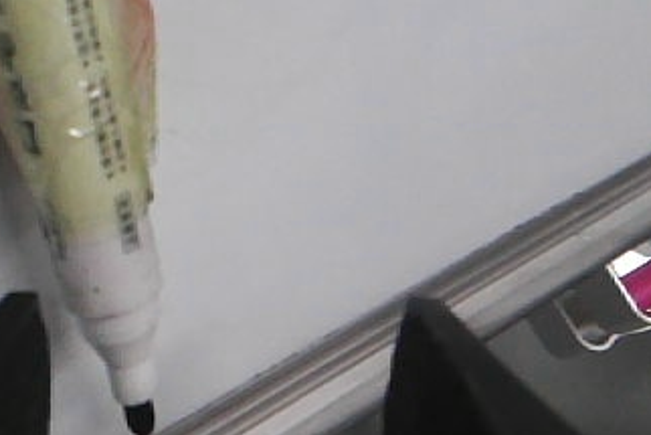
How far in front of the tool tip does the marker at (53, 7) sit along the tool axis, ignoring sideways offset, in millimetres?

34 millimetres.

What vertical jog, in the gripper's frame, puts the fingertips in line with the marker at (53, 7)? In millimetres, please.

Up by 34 millimetres.

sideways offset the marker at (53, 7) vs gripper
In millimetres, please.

Left by 23 millimetres.

